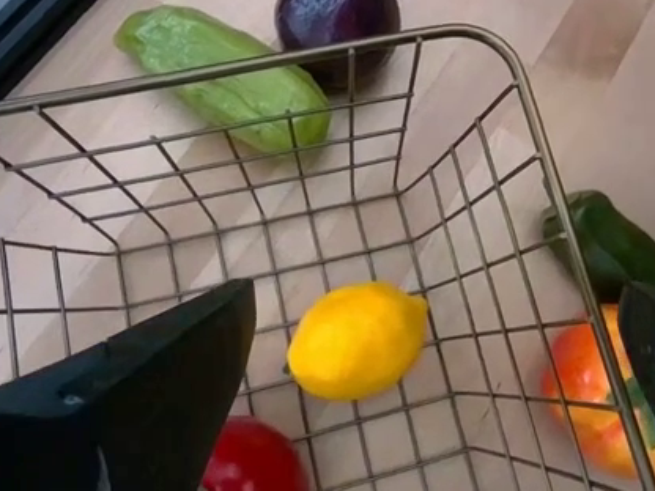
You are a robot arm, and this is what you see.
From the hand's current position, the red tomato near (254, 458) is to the left.
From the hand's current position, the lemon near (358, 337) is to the left.
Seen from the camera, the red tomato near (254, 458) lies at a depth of 0.214 metres.
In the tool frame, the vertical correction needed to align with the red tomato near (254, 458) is 0.115 metres down.
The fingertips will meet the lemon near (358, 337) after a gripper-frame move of 0.028 metres left, 0.078 metres down and 0.102 metres forward.
